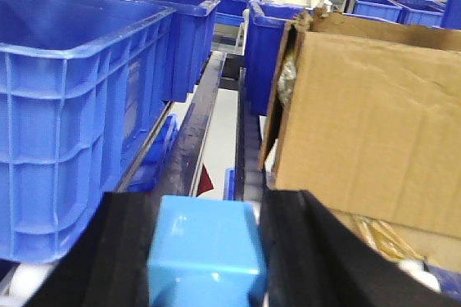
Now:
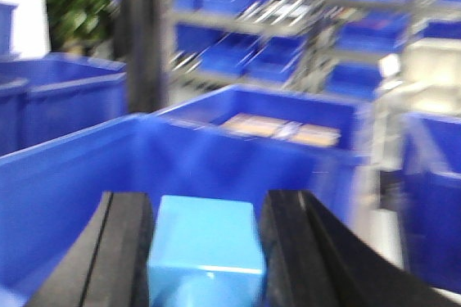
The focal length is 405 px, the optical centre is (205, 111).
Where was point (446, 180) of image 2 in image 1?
[268, 24]
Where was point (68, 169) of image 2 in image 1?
out of view
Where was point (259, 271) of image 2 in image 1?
moved
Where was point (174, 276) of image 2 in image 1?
moved
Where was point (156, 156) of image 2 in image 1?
[11, 19]
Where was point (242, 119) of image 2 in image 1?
hidden
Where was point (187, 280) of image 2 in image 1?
moved
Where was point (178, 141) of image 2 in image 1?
[32, 1]
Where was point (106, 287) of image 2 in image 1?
on the gripper
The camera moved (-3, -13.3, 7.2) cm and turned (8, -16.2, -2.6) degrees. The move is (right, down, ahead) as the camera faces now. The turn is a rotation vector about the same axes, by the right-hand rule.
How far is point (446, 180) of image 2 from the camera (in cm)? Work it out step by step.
In image 1: (268, 24)
Lens distortion: small
Without the rotation = (268, 24) rotated by (-8, 16.2, 2.6) degrees = (395, 83)
Shift in y = 83 - 180 = -97 px
Pixels from centre = 83 - 111 = -28 px
Depth = (focal length * move down - pixels from centre * move ahead) / shift = (405 * (-13.3) - (-28) * 7.2) / (-97) = (-5386.5 - (-201.6)) / (-97) = -5184.9 / (-97) = 53.5 cm
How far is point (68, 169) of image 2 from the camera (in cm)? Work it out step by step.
In image 1: out of view, so can't triangulate
Estimated depth ~ 51.4 cm
